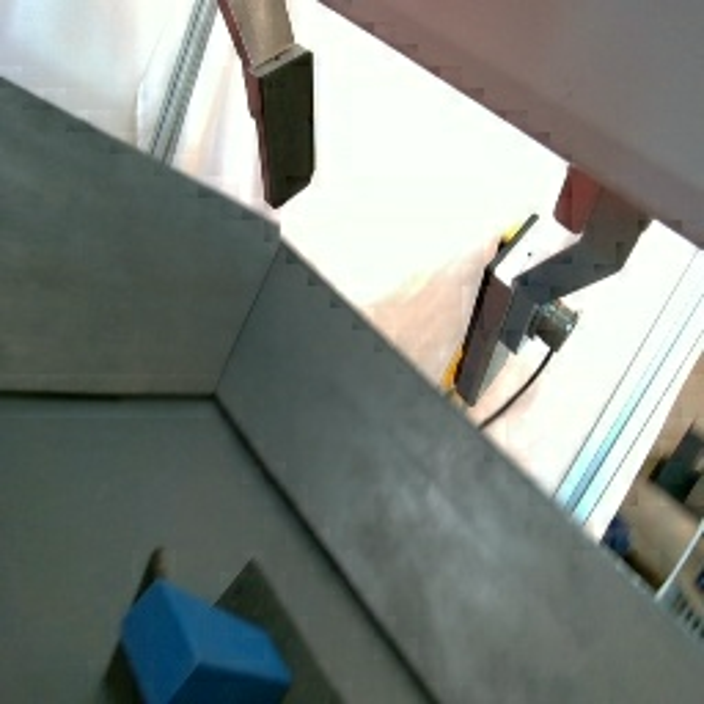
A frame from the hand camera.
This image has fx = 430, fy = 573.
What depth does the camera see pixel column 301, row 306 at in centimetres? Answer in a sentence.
From where the picture was taken, pixel column 301, row 306 is about 59.8 cm away.
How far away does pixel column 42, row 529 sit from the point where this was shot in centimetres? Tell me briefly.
The camera depth at pixel column 42, row 529 is 29.2 cm.
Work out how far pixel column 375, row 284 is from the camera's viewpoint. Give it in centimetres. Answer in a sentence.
Along the camera's viewing axis, pixel column 375, row 284 is 68.6 cm out.
